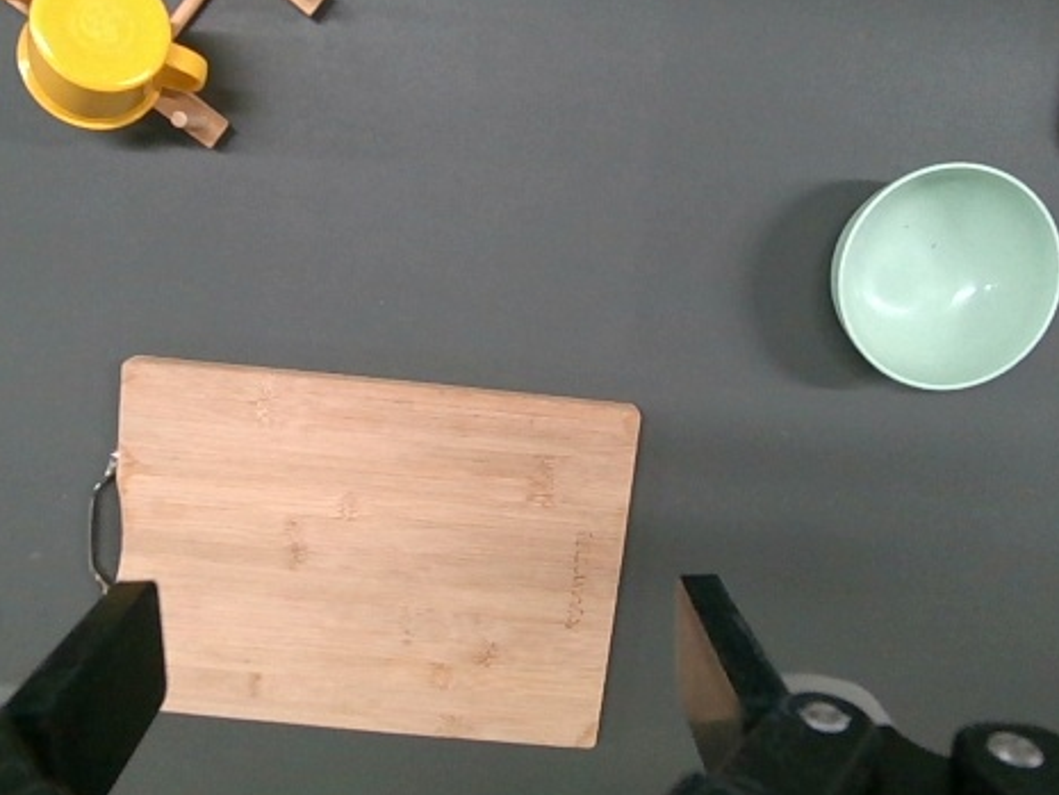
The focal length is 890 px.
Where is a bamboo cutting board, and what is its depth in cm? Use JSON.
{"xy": [376, 554], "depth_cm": 57.6}
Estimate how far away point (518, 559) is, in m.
0.577
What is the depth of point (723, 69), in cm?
55.3
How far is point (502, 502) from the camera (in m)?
0.572
